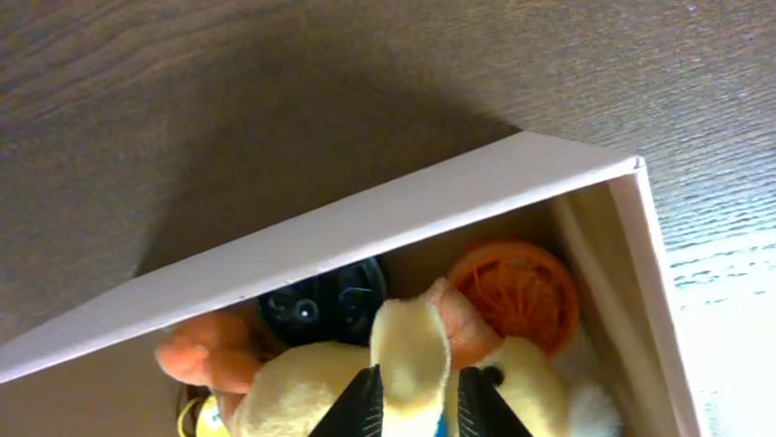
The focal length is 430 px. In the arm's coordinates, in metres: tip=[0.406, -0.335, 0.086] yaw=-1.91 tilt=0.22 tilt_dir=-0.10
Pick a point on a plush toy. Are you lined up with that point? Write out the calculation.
Plush toy: pixel (409, 357)
Where the gripper would land: (422, 370)
Gap right in the picture ≈ -0.003 m
Gap up in the picture ≈ 0.003 m
Picture right, in the arm's axes = (cos(yaw), sin(yaw)) = (cos(-1.91), sin(-1.91)) = (-0.333, -0.943)
Picture up, in the arm's axes = (-sin(yaw), cos(yaw)) = (0.943, -0.333)
Move = gap right × picture right + gap up × picture up = -0.003 × (-0.333, -0.943) + 0.003 × (0.943, -0.333) = (0.004, 0.002) m
Goal = tip + move = (0.406, -0.335) + (0.004, 0.002) = (0.410, -0.333) m
Length of the move = √(0.004² + 0.002²) = 0.004 m
Lined up (within 0.02 m)? 0.004 < 0.02, so yes
